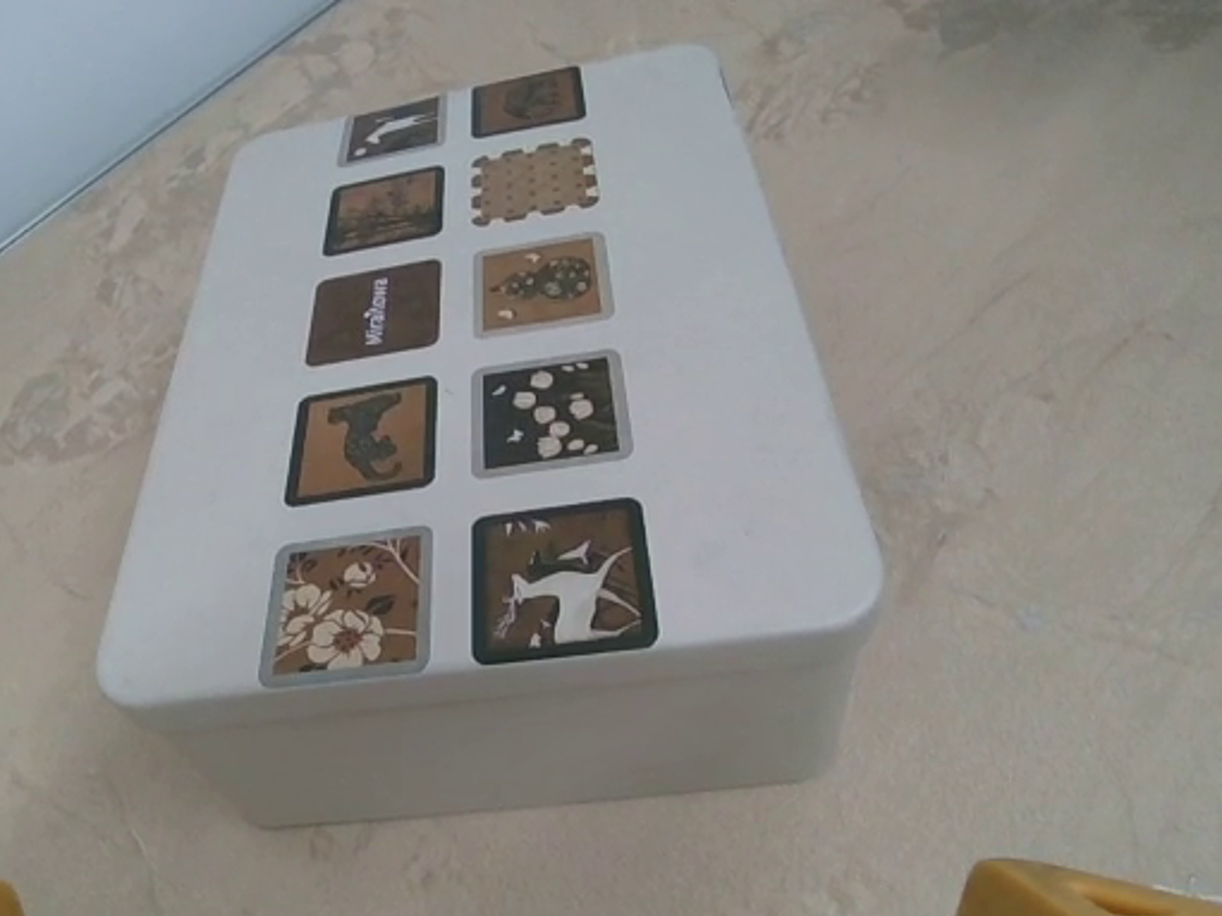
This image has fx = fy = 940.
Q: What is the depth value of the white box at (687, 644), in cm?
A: Approximately 19.1cm
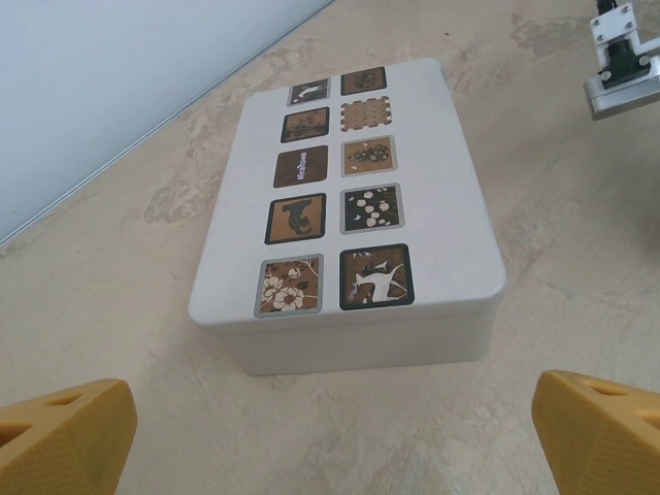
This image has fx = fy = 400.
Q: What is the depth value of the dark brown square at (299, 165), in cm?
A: Approximately 29.4cm
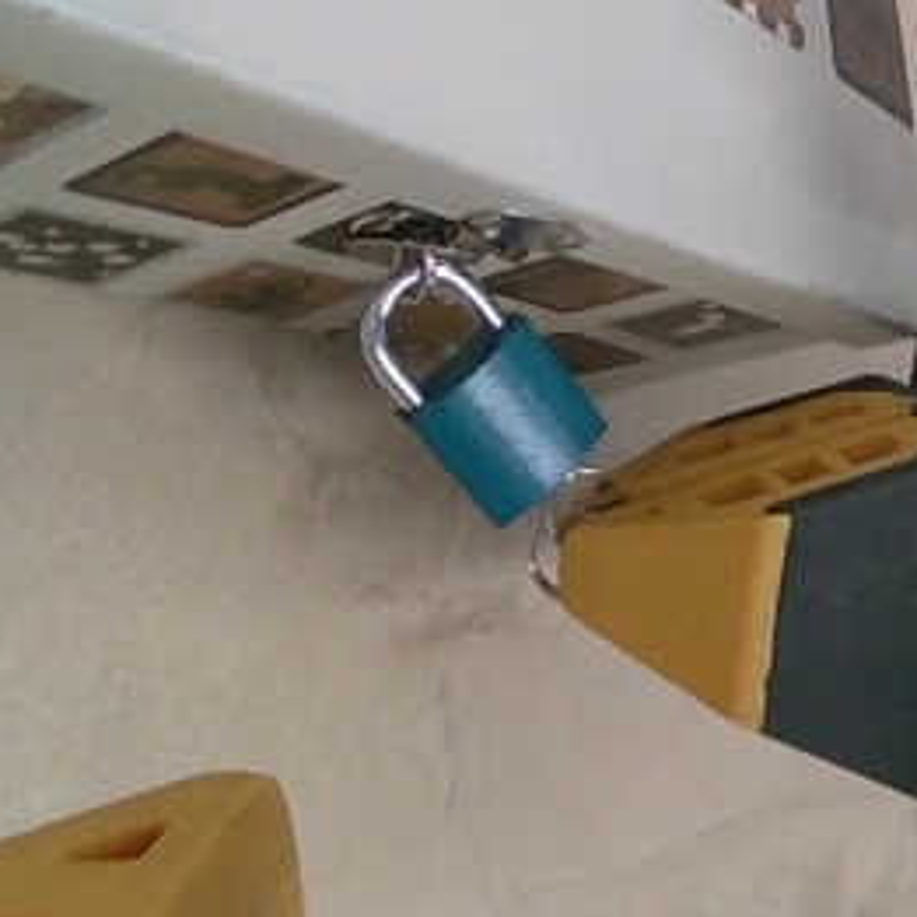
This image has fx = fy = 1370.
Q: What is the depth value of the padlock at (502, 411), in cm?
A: Approximately 20.7cm
